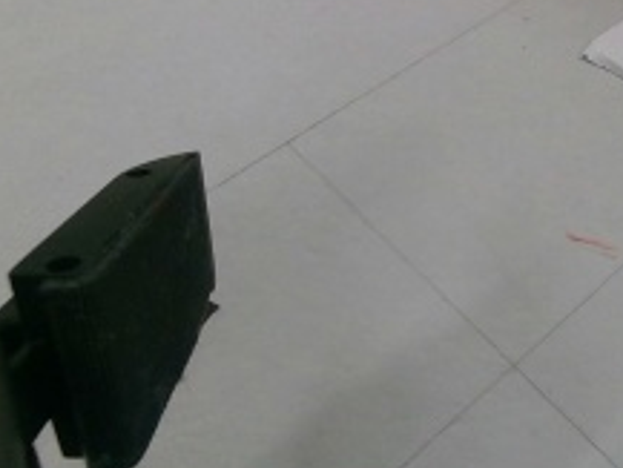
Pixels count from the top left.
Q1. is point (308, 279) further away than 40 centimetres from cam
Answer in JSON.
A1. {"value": false}

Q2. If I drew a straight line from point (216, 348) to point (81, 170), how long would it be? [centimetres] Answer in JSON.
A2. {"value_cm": 7.3}

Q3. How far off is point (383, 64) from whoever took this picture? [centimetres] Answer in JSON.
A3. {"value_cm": 20.3}

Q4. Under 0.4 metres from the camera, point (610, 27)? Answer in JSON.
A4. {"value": true}

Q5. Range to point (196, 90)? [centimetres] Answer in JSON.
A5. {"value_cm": 20.5}

